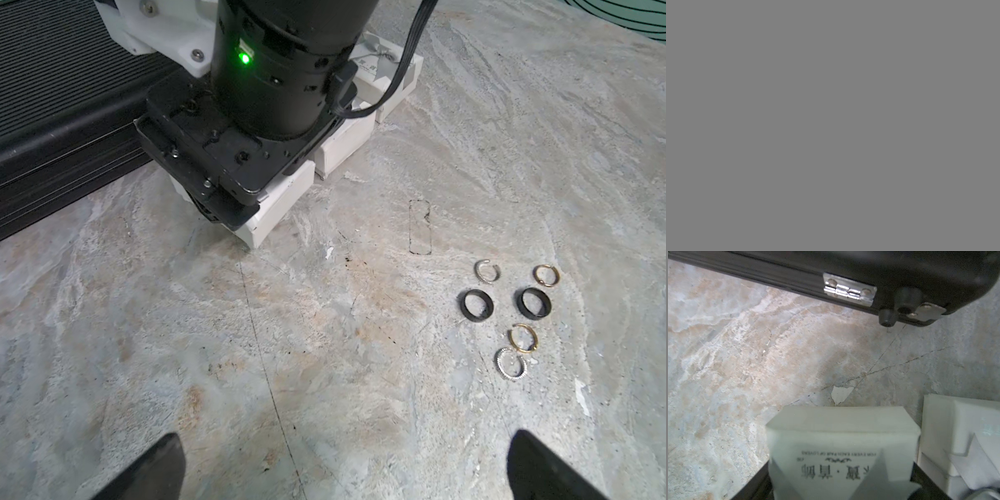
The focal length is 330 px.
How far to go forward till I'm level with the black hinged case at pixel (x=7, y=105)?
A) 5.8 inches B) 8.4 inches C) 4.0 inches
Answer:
B)
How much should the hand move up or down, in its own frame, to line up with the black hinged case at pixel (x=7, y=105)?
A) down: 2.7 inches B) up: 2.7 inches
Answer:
B)
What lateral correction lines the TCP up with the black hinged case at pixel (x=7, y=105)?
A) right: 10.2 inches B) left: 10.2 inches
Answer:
B)
